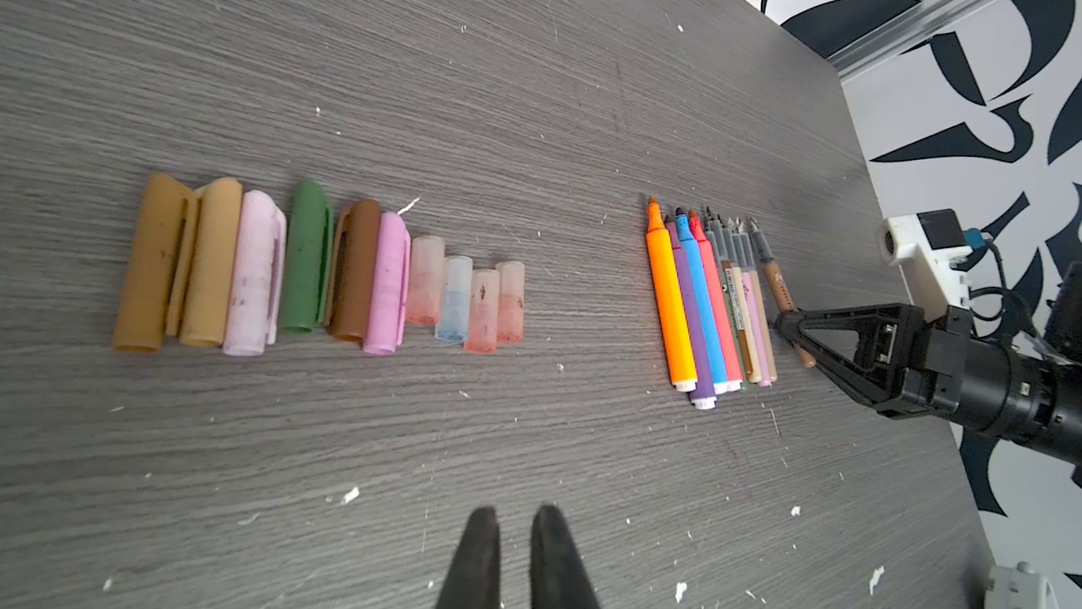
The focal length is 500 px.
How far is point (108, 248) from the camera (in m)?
0.17
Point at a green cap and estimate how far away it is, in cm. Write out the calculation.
Location: (310, 218)
Edge pixels: (300, 332), (316, 182)
Size in pixels = sqrt((316 - 300)^2 + (332 - 182)^2) = 151 px
Real size: about 5.8 cm
Distance from the camera = focal length * real size / size in pixels = 500 * 5.8 / 151 = 19.2 cm
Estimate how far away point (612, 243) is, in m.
0.33
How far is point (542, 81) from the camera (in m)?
0.34
